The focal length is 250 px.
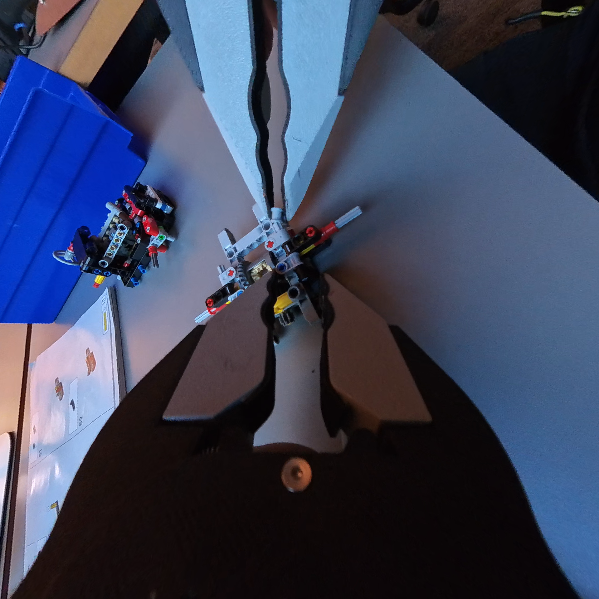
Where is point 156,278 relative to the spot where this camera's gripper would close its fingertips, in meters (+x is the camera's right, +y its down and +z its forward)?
(-0.141, -0.006, 0.096)

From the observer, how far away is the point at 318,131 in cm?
11.4

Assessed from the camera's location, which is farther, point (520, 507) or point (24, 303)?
point (24, 303)

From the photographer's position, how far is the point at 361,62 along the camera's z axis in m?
0.174

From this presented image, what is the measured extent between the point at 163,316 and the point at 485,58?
1.237 feet

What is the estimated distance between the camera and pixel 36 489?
0.894 feet

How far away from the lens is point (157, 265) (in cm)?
22.8

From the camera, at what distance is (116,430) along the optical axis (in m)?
0.061

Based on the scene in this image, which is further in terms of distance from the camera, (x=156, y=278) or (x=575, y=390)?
(x=156, y=278)

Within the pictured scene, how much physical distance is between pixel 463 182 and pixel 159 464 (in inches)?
6.49

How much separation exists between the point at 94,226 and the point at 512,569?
0.420 m

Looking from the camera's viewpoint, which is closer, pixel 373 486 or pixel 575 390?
pixel 373 486

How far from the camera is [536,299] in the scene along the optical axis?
10.5cm

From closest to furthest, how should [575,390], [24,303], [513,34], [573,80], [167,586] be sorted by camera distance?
[167,586] < [575,390] < [573,80] < [24,303] < [513,34]

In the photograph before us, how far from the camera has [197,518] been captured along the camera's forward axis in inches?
1.74

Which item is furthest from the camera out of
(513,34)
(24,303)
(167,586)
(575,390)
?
(513,34)

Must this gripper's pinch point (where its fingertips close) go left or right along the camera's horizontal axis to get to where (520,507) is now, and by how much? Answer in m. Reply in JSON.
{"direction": "right", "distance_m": 0.043}

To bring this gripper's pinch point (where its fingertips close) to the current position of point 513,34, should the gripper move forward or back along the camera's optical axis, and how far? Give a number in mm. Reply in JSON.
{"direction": "forward", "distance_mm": 617}

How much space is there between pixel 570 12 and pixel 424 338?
310mm

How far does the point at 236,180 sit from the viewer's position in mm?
218

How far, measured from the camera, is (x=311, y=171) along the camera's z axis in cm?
13.1

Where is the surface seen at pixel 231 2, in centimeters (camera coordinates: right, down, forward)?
(-2.5, -11.0, 9.3)

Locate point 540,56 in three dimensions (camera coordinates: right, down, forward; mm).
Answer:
(197, -199, 205)

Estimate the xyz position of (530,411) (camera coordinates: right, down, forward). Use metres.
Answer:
(0.091, 0.044, 0.099)

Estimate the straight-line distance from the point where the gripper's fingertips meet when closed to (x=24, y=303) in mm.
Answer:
383

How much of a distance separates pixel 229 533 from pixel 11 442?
0.506 m

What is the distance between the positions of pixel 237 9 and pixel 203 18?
14mm
